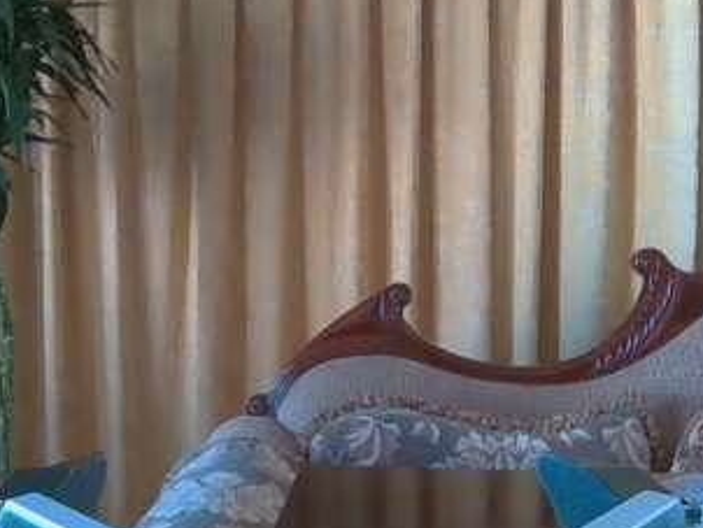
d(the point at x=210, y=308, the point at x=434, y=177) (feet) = 2.5
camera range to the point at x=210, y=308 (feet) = 8.8
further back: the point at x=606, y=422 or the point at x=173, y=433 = point at x=173, y=433
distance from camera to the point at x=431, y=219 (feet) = 8.7
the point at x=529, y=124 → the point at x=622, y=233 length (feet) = 1.3
